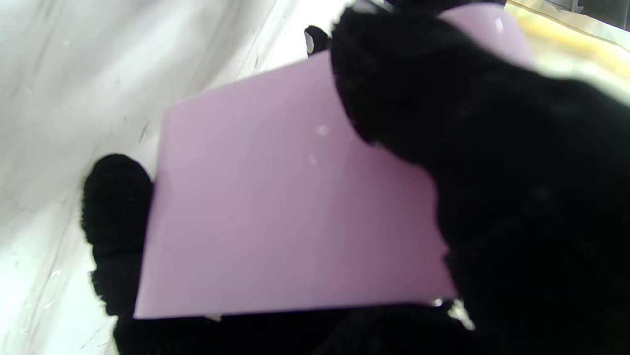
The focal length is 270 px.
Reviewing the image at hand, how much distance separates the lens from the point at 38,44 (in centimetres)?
12.3

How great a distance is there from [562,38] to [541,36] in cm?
6.4

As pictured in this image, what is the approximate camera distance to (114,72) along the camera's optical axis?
0.160 m

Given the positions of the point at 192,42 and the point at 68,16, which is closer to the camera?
the point at 68,16

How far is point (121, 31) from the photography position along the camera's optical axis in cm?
15.2

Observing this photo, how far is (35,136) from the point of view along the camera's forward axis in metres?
0.140

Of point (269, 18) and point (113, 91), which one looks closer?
point (113, 91)

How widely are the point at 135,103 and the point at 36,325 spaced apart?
0.188 meters

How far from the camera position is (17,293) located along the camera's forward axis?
174 mm

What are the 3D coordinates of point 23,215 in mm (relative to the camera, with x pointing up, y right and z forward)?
(-22, -170, 154)

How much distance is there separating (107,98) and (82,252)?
4.95 inches

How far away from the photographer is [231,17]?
22.0cm

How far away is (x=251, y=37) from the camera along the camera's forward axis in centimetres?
25.6

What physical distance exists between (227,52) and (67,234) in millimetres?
187

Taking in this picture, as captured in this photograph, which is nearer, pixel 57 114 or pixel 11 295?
pixel 57 114

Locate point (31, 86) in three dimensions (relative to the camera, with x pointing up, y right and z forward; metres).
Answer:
(0.045, -0.137, 0.128)

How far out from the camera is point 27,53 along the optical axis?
12.1 centimetres

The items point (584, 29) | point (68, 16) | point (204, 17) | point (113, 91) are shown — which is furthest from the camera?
point (584, 29)

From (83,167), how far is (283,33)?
23.3 centimetres

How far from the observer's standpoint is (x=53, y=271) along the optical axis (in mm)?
191

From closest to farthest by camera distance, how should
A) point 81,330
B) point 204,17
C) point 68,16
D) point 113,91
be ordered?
point 68,16, point 113,91, point 204,17, point 81,330

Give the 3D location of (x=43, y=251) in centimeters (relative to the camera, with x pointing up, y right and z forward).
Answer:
(-4.9, -18.1, 17.6)

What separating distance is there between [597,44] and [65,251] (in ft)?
4.374
